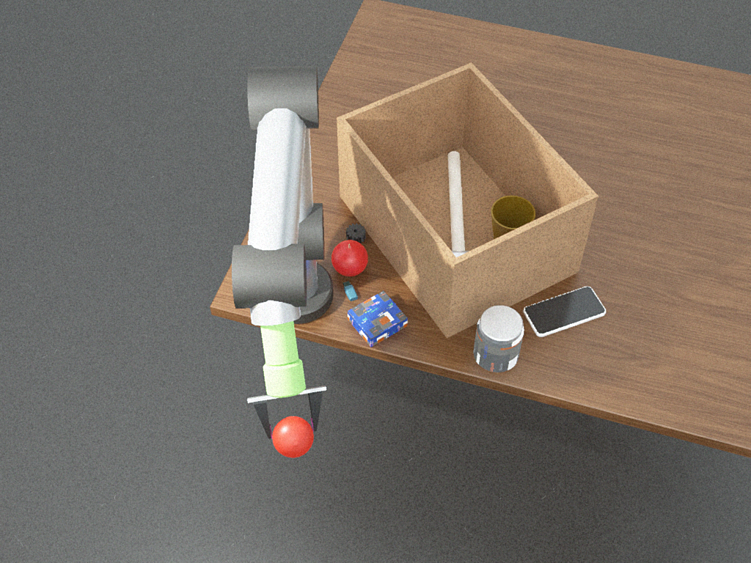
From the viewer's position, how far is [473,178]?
2132mm

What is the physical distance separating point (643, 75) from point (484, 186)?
0.504 metres

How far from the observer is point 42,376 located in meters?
2.597

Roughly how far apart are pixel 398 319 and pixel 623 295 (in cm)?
43.2

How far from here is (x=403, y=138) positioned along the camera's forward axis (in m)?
2.060

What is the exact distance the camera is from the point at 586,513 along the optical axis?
2380 millimetres

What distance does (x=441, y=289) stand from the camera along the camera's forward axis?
71.87 inches

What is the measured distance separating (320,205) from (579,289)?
1.732 feet

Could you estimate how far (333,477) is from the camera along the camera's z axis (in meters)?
2.433

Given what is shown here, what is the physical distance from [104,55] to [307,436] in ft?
6.804

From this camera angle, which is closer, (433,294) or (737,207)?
(433,294)

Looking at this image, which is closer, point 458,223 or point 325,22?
point 458,223

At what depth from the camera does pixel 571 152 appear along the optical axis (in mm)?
2181

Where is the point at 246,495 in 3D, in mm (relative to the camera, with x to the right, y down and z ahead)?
(-300, 495, 2406)

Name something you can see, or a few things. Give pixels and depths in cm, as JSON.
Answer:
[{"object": "phone", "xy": [564, 311], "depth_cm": 192.7}, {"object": "gear", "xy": [356, 233], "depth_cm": 202.3}]

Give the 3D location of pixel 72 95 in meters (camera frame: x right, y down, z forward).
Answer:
(-0.932, -0.573, 3.201)

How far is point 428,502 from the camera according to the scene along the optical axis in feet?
7.859

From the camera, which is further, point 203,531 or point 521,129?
point 203,531
